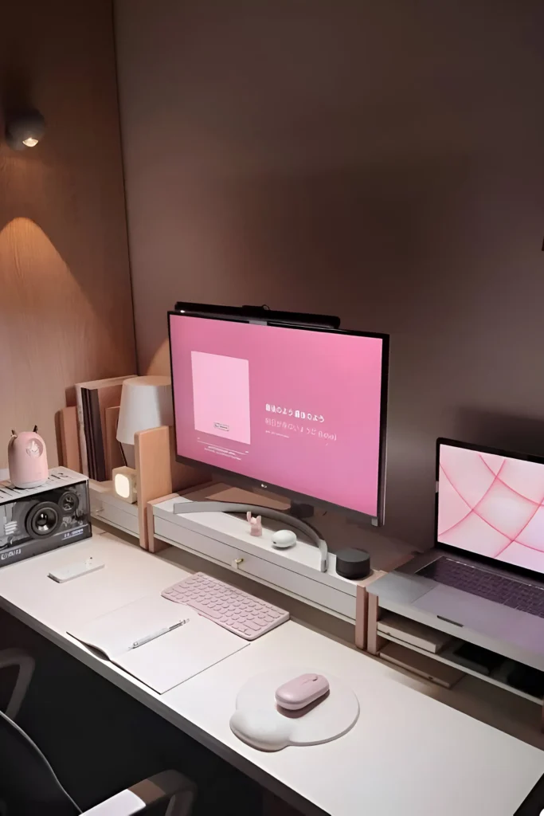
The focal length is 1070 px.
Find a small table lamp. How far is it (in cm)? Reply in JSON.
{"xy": [142, 409], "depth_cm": 258.3}
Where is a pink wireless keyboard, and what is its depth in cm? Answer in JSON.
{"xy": [228, 605], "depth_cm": 221.8}
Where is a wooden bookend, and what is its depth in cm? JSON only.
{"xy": [158, 474], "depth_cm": 253.2}
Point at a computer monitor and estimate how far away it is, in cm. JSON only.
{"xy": [283, 408], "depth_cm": 226.1}
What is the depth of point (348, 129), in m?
2.303
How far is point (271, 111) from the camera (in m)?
2.452
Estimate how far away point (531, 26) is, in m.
1.992
